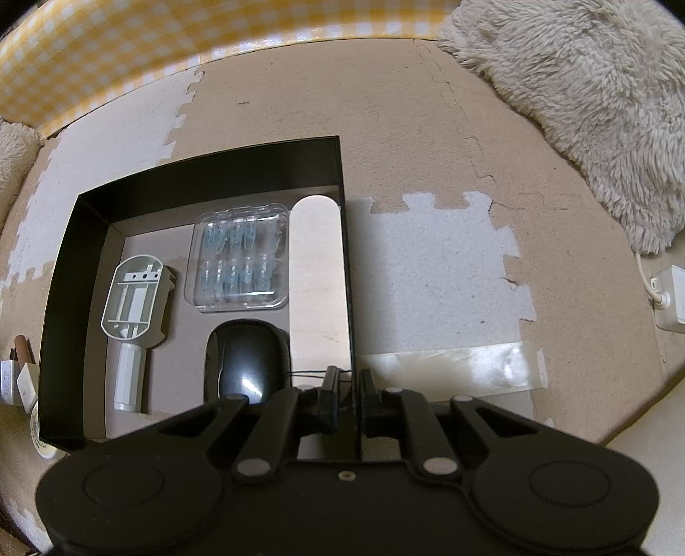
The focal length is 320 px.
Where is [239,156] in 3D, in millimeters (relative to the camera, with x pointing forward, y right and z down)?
(168, -65, -83)

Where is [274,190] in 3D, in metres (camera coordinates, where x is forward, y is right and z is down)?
(0.201, -0.050, -0.071)

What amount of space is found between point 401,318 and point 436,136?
6.60 inches

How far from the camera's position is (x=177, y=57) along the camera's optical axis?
300 millimetres

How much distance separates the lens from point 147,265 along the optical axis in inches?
7.89

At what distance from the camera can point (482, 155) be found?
0.782 ft

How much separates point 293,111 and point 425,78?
0.149 m

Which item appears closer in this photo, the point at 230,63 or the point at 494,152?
the point at 494,152

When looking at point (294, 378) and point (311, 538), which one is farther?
point (294, 378)

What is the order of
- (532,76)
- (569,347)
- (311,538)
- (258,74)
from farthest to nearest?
(258,74)
(532,76)
(569,347)
(311,538)

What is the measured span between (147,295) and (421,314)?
18.6 cm

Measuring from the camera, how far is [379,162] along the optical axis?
0.779 ft

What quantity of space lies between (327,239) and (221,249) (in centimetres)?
7.2

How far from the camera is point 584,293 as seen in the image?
0.196 m

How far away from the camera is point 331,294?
186 mm

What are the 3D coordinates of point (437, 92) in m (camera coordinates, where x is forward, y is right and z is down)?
(0.269, 0.090, -0.209)

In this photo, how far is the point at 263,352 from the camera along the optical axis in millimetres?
164

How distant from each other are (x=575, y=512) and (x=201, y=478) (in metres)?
0.068

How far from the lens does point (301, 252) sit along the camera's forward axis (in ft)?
0.643

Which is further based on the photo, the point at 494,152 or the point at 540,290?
the point at 494,152

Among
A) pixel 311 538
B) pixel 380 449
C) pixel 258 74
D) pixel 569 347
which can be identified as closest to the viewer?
pixel 311 538

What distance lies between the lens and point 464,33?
0.849 ft

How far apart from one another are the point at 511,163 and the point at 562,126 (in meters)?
0.068
